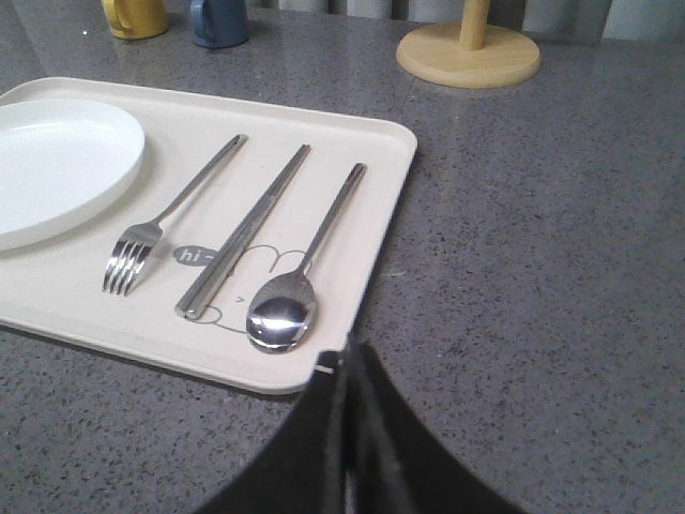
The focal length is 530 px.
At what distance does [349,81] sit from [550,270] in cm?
29.4

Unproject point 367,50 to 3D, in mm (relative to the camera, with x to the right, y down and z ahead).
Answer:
(31, -214, 584)

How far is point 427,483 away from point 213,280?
0.859 feet

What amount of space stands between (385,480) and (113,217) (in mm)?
341

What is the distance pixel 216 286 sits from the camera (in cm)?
31.2

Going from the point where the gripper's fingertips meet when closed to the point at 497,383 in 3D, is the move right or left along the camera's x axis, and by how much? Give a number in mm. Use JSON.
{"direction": "right", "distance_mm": 76}

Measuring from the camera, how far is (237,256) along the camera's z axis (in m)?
0.332

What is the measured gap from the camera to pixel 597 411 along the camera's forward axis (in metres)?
0.252

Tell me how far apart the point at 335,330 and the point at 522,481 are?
0.377 ft

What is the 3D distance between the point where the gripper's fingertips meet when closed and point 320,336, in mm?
171

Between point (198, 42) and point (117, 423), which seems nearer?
point (117, 423)

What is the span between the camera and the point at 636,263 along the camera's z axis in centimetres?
32.7

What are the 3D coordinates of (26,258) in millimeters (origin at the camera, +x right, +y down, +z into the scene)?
(-197, 9, 334)

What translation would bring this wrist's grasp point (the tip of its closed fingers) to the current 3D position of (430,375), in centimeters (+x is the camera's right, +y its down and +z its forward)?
(4.3, 3.4, 15.2)

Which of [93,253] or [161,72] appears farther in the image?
[161,72]

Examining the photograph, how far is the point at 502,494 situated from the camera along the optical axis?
8.81 inches

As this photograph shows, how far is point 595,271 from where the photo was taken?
0.323m

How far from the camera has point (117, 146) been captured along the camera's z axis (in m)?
0.426

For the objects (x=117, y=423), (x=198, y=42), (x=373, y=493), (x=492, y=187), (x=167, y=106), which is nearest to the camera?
(x=373, y=493)

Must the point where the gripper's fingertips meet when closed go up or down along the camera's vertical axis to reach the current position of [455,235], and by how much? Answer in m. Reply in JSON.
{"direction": "up", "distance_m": 0.038}

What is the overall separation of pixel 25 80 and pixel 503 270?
494 mm

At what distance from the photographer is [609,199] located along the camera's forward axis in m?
0.377

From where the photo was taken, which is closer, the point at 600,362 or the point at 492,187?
the point at 600,362

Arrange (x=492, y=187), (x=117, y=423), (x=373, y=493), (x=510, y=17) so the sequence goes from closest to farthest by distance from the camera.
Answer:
(x=373, y=493), (x=117, y=423), (x=492, y=187), (x=510, y=17)

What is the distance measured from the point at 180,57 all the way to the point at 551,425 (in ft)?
1.678

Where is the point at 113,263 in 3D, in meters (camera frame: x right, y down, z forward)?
(-0.136, 0.012, 0.320)

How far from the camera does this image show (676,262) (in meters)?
0.327
